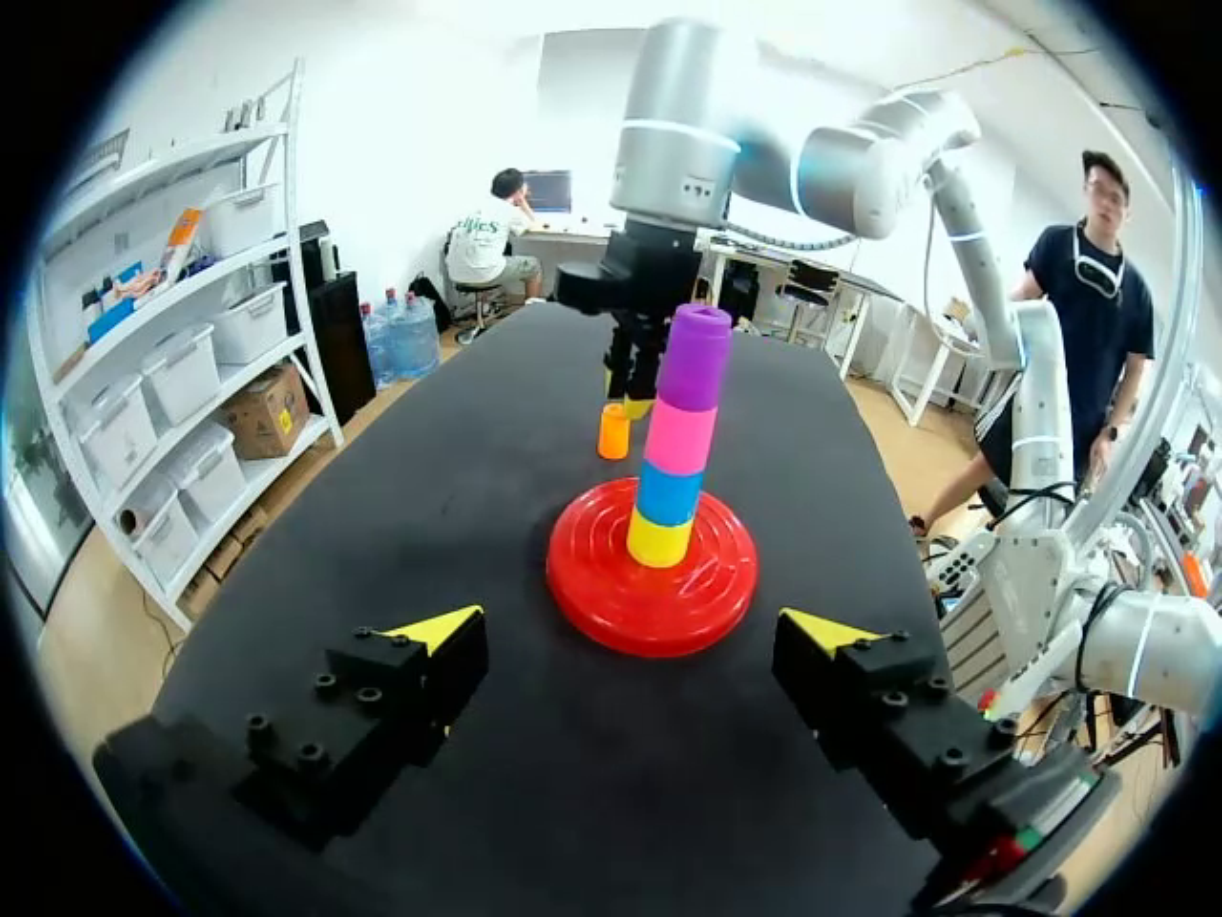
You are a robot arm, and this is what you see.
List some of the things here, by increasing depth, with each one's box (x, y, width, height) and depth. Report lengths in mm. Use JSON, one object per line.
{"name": "purple cup", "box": [657, 304, 74, 107], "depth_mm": 201}
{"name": "red round plate", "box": [546, 478, 212, 179], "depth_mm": 273}
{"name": "orange cup", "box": [598, 403, 32, 57], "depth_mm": 428}
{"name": "black office chair", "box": [777, 260, 61, 82], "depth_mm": 1869}
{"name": "computer monitor", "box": [523, 170, 48, 44], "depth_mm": 2227}
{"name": "black office chair", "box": [454, 283, 48, 63], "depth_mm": 2292}

